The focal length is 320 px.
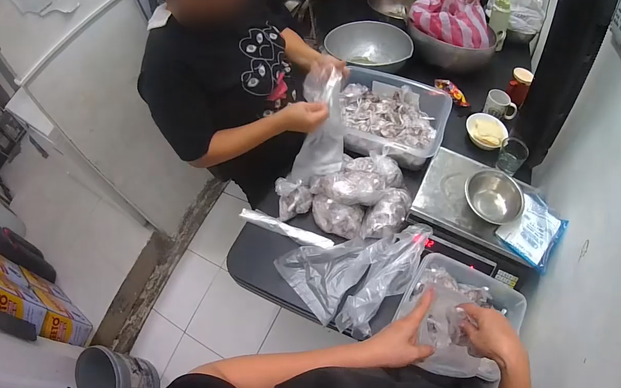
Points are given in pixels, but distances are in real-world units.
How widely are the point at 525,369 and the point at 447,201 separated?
1.549ft

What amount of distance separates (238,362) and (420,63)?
1.16m

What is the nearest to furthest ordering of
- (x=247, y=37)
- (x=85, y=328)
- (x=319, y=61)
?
(x=247, y=37), (x=319, y=61), (x=85, y=328)

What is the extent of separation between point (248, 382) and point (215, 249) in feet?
4.86

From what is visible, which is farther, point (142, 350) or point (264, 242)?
point (142, 350)

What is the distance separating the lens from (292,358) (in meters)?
0.38

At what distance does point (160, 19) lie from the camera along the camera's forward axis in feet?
1.79

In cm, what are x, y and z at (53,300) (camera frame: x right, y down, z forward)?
(-140.3, 53.1, 122.8)

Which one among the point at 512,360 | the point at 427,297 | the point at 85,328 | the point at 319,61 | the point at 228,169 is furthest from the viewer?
the point at 85,328

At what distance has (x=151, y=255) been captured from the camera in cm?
155.9

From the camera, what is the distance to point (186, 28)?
0.55 m

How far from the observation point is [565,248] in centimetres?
55.5

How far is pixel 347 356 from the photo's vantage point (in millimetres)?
369

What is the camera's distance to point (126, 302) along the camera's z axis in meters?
1.44

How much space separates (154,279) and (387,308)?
53.32 inches

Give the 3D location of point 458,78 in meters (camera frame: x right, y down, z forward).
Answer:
(0.583, -0.474, 1.124)

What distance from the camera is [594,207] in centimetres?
47.9

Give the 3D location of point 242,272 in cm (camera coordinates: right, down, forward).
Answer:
(-18.2, 20.4, 81.1)

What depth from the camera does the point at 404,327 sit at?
1.300 feet

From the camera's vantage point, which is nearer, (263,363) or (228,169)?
(263,363)

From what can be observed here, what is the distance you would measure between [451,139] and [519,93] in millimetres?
363

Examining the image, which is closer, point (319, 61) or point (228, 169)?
point (319, 61)

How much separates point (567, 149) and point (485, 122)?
31.9 cm
